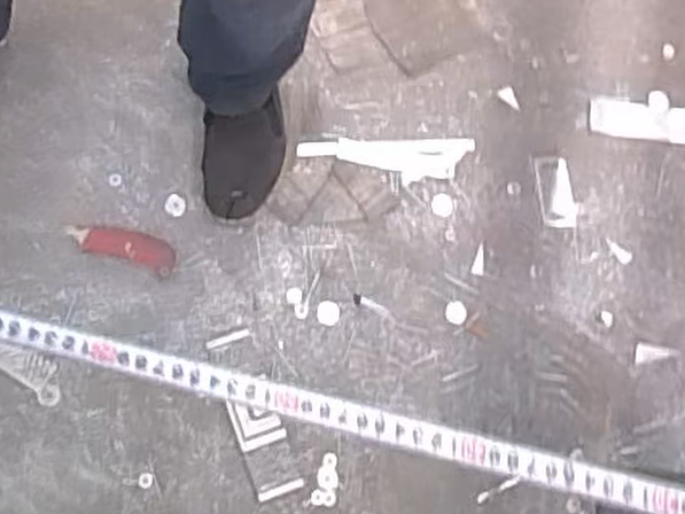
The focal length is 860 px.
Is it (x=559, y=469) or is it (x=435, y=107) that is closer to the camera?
(x=559, y=469)

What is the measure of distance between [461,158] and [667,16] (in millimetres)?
390

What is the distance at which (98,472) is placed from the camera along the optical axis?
1.057 metres

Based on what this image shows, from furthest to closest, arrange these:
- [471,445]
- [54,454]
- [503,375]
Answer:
[503,375] → [54,454] → [471,445]

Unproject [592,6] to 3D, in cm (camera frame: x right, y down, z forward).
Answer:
(36.4, -37.2, 130.6)

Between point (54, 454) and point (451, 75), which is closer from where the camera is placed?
point (54, 454)

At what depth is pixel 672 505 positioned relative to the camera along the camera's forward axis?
49.3 cm

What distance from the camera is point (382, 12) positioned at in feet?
4.086

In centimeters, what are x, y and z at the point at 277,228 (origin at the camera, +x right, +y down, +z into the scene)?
(-8.9, -3.8, 115.1)

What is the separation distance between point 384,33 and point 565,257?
39.5 centimetres

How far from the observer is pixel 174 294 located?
3.653 ft

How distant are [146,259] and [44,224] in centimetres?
14.4

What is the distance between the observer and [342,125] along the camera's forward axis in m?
1.194

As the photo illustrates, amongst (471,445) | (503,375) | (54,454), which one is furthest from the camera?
(503,375)

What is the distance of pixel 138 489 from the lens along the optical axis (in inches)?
41.95

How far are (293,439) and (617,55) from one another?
717mm

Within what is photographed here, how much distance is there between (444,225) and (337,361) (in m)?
0.237

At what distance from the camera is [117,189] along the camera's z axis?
1119 mm

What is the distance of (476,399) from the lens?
1160 mm

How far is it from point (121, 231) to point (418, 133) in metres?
0.432

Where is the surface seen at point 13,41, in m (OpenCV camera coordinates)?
(-0.459, -0.300, 1.130)

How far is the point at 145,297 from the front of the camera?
1101 mm

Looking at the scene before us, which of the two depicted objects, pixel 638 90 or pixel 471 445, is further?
pixel 638 90
